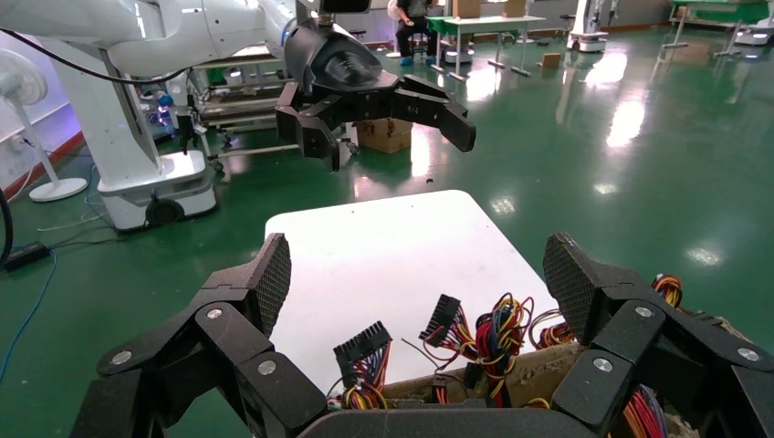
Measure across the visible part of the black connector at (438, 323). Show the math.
Actual size ≈ 5.0 cm
Endpoints: (428, 343), (453, 298)
Size in pixels = √((453 - 428)² + (343 - 298)²) = 51 px
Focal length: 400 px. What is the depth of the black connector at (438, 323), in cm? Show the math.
Depth = focal length × actual size / size in pixels = 400 × 5.0 / 51 = 39.2 cm
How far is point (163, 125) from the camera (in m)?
3.687
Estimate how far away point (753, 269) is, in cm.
191.2
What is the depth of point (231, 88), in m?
3.154
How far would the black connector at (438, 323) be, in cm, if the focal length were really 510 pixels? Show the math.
Depth = focal length × actual size / size in pixels = 510 × 5.0 / 51 = 50.0 cm
